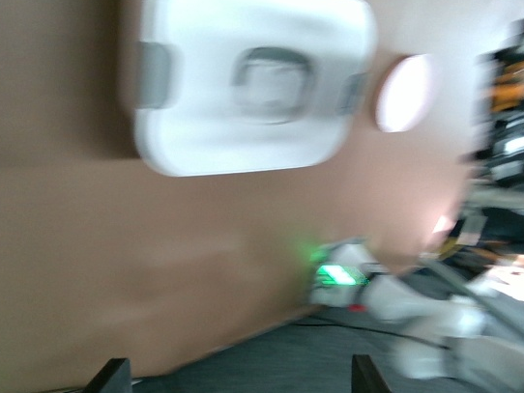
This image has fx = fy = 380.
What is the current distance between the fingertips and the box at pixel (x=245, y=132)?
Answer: about 38.2 cm
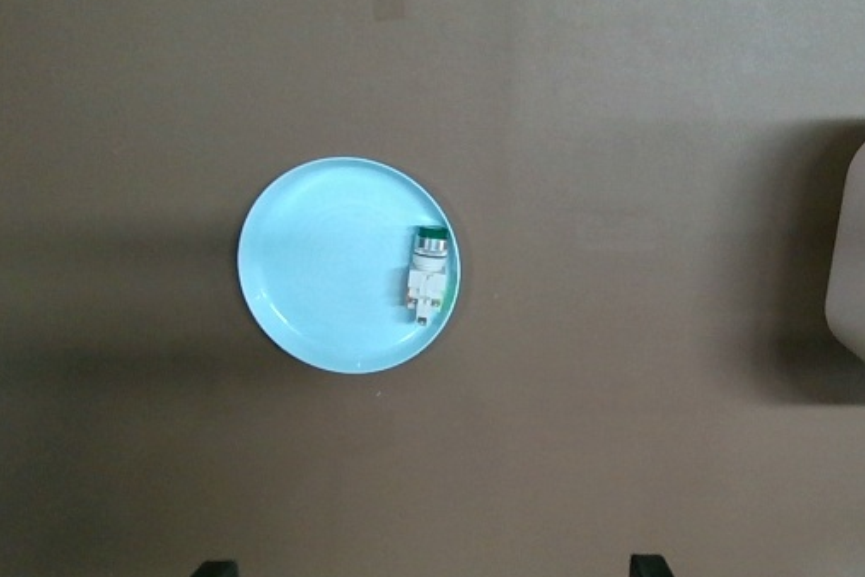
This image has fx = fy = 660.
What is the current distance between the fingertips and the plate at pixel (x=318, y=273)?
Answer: about 43.5 cm
